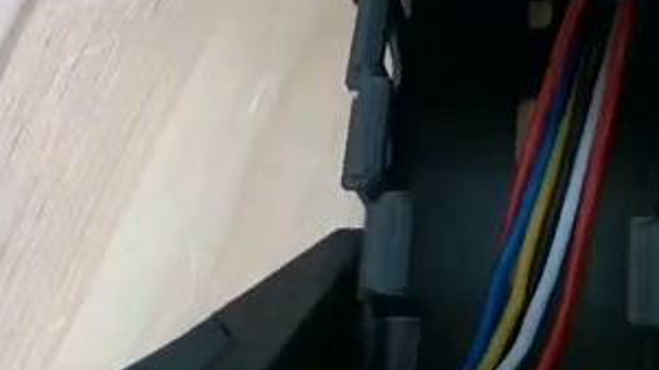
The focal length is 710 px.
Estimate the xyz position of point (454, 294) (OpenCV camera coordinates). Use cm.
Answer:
(1.8, 1.6, 10.1)

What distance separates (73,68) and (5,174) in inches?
0.98

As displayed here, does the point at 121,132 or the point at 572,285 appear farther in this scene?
the point at 121,132

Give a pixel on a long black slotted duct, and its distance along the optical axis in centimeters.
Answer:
(412,7), 10.4 centimeters

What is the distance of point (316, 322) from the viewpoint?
79 mm

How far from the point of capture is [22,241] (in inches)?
5.92

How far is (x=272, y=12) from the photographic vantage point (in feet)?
0.49

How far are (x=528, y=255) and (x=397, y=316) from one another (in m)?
0.02

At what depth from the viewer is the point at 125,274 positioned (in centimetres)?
14.2

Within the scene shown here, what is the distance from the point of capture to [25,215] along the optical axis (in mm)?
152

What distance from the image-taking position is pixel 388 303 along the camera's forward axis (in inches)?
3.75

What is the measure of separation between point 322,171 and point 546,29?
5.2 centimetres

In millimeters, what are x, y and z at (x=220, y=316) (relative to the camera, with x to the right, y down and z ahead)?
(-11, 14, 79)

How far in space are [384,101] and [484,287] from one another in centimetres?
3.1

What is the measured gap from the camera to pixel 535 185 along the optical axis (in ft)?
0.32

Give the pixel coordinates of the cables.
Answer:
(533,292)

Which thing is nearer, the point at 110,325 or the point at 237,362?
the point at 237,362

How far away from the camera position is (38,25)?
165mm

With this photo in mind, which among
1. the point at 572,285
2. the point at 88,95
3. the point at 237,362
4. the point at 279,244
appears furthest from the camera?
the point at 88,95
